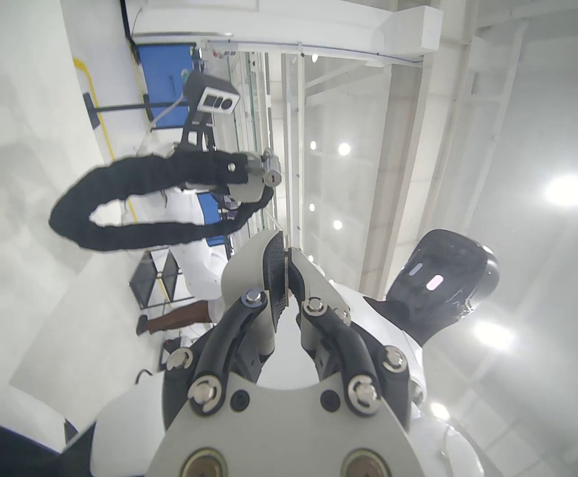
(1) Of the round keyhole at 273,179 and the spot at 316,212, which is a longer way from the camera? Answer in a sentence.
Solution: Out of the round keyhole at 273,179 and the spot at 316,212, the one further from the camera is the spot at 316,212.
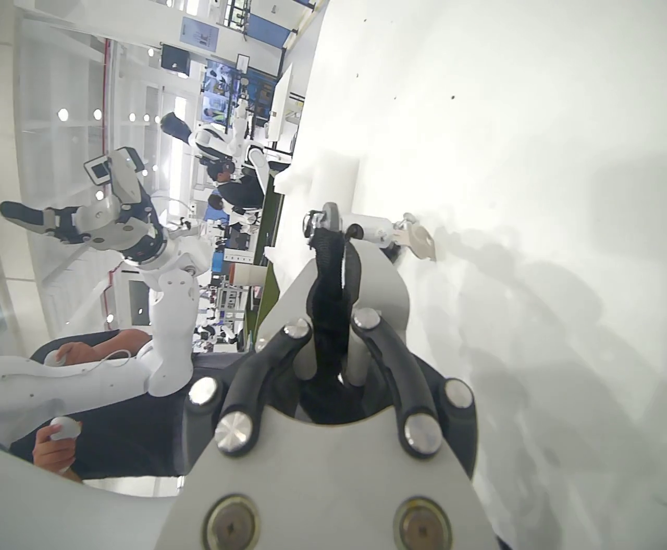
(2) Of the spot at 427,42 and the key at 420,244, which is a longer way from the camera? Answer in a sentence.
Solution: Out of the spot at 427,42 and the key at 420,244, the one further from the camera is the spot at 427,42.
